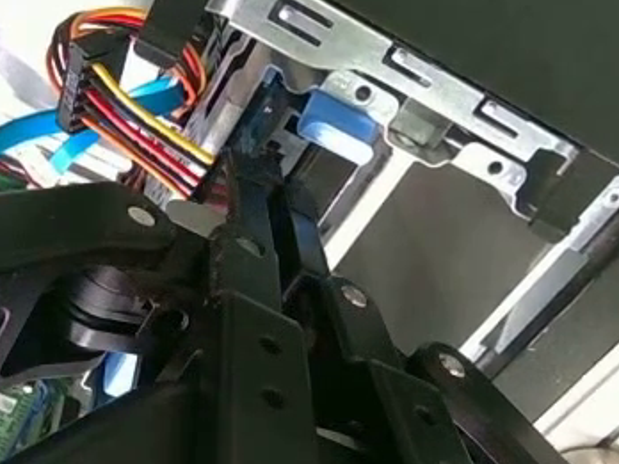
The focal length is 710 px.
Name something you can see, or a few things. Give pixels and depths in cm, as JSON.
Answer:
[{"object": "disk", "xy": [328, 120], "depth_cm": 15.3}]

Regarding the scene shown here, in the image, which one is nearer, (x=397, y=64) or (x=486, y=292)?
(x=397, y=64)

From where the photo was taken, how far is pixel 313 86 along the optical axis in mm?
153

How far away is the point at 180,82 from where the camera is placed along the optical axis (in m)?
0.210

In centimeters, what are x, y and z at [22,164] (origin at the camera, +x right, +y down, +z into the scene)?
(-10.8, -2.6, 25.4)

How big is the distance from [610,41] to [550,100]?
14mm

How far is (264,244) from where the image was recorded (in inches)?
4.90

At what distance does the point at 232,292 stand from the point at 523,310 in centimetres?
9.9

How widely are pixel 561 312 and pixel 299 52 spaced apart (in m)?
0.086

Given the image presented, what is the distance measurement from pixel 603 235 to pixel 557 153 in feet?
0.076

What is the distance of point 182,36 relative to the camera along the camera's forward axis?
13.1 centimetres

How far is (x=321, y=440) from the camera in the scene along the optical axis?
0.092 m

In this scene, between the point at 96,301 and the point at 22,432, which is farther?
the point at 22,432

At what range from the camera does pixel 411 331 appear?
0.243 meters

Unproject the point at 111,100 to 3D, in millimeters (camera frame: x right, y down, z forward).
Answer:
(-43, -29, 150)

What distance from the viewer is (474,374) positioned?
0.408 feet

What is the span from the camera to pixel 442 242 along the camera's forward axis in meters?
0.248

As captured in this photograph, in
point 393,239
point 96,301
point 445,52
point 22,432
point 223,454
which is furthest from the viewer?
point 22,432
